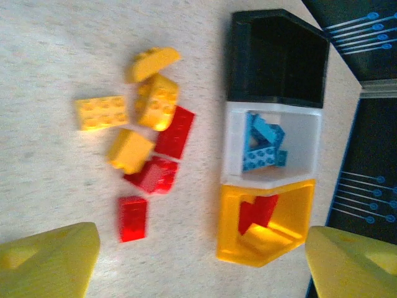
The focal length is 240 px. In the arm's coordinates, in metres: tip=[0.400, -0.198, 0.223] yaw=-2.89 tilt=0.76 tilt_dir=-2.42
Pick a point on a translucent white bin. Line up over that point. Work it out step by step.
Translucent white bin: pixel (234, 149)
Spot straight below the gripper: (73, 157)
Offset right in the picture ~ 0.202 m
Offset up in the picture ~ -0.006 m, after correcting for the viewing angle (in raw pixels, the point is above the landing spot)
Picture right, in the arm's axes = (cos(yaw), sin(yaw)) = (cos(-2.89), sin(-2.89)) = (-0.969, -0.249)
Picture up, in the arm's axes = (-sin(yaw), cos(yaw)) = (0.249, -0.969)
Move = offset right * picture right + offset up * picture up = 0.202 * (-0.969, -0.249) + (-0.006) * (0.249, -0.969) = (-0.197, -0.044) m
New position = tip + move = (0.400, -0.198) + (-0.197, -0.044) = (0.203, -0.242) m
Length of the move = sqrt((-0.197)**2 + (-0.044)**2) = 0.202 m
Lined up before moving (within 0.02 m)? 0.202 >= 0.02, so no
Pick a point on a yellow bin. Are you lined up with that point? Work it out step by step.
Yellow bin: pixel (231, 236)
Spot straight below the gripper: (73, 157)
Offset right in the picture ~ 0.199 m
Offset up in the picture ~ -0.140 m
Picture right, in the arm's axes = (cos(yaw), sin(yaw)) = (cos(-2.89), sin(-2.89)) = (-0.969, -0.249)
Picture up, in the arm's axes = (-sin(yaw), cos(yaw)) = (0.249, -0.969)
Move = offset right * picture right + offset up * picture up = 0.199 * (-0.969, -0.249) + (-0.140) * (0.249, -0.969) = (-0.228, 0.086) m
New position = tip + move = (0.400, -0.198) + (-0.228, 0.086) = (0.172, -0.112) m
Length of the move = sqrt((-0.228)**2 + 0.086**2) = 0.244 m
Lined up (within 0.02 m)? 0.244 >= 0.02, so no
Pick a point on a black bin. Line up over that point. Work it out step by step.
Black bin: pixel (239, 56)
Spot straight below the gripper: (73, 157)
Offset right in the picture ~ 0.206 m
Offset up in the picture ~ 0.123 m
Picture right, in the arm's axes = (cos(yaw), sin(yaw)) = (cos(-2.89), sin(-2.89)) = (-0.969, -0.249)
Picture up, in the arm's axes = (-sin(yaw), cos(yaw)) = (0.249, -0.969)
Move = offset right * picture right + offset up * picture up = 0.206 * (-0.969, -0.249) + 0.123 * (0.249, -0.969) = (-0.169, -0.170) m
New position = tip + move = (0.400, -0.198) + (-0.169, -0.170) = (0.231, -0.368) m
Length of the move = sqrt((-0.169)**2 + (-0.170)**2) = 0.240 m
Lined up before moving (within 0.02 m)? 0.240 >= 0.02, so no
